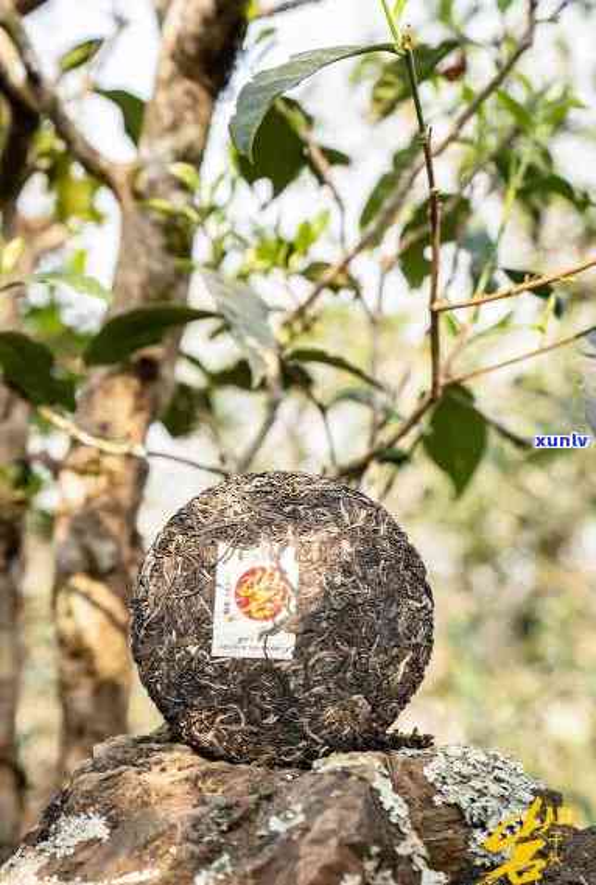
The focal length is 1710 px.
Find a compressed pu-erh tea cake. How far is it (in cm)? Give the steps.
Position in the image: (282, 619)
Edge pixels: (133, 641), (431, 601)
Size in pixels = √((431 − 133)² + (641 − 601)²) = 301 px
True size ≈ 20.4 cm
Depth = focal length × true size ÷ size in pixels = 1710 × 20.4 ÷ 301 = 115.9 cm
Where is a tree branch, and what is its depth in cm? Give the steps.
Position in the image: (431, 218)
Edge pixels: (410, 44), (438, 398)
Size in pixels = √((438 − 410)² + (398 − 44)²) = 355 px
True size ≈ 23.3 cm
Depth = focal length × true size ÷ size in pixels = 1710 × 23.3 ÷ 355 = 112.2 cm
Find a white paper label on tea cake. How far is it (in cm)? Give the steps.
Position in the image: (254, 602)
Edge pixels: (249, 657), (260, 546)
Size in pixels = √((260 − 249)² + (657 − 546)²) = 112 px
True size ≈ 7.5 cm
Depth = focal length × true size ÷ size in pixels = 1710 × 7.5 ÷ 112 = 114.5 cm
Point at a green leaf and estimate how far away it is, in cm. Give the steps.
Position in the image: (282, 84)
Edge pixels: (231, 126), (391, 44)
Size in pixels = √((391 − 231)² + (126 − 44)²) = 180 px
True size ≈ 11.1 cm
Depth = focal length × true size ÷ size in pixels = 1710 × 11.1 ÷ 180 = 105.5 cm
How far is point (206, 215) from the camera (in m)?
1.506
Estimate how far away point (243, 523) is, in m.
1.180
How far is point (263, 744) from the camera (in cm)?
114.7
